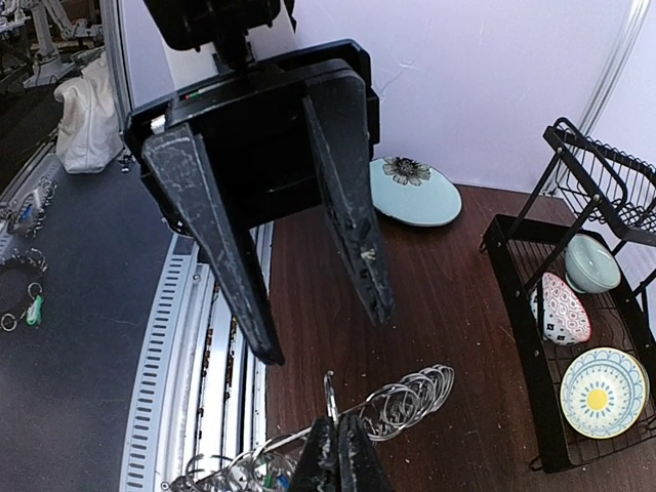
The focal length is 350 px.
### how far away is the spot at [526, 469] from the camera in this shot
321 millimeters or so.

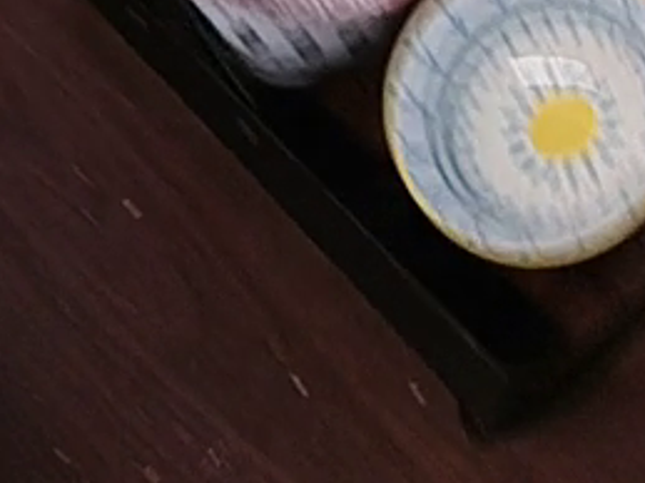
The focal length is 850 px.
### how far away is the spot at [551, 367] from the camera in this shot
261 millimeters or so.

